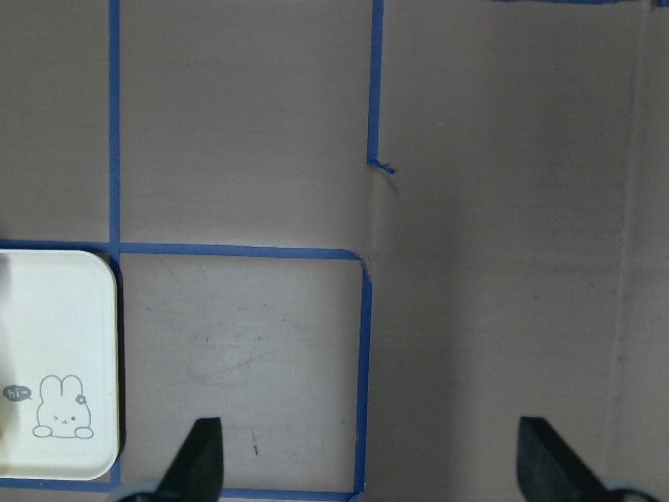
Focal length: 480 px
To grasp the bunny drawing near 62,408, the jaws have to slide left.
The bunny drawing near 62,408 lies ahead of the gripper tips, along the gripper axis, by 297 millimeters.
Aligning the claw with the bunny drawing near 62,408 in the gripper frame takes 283 millimeters left and 129 millimeters down.
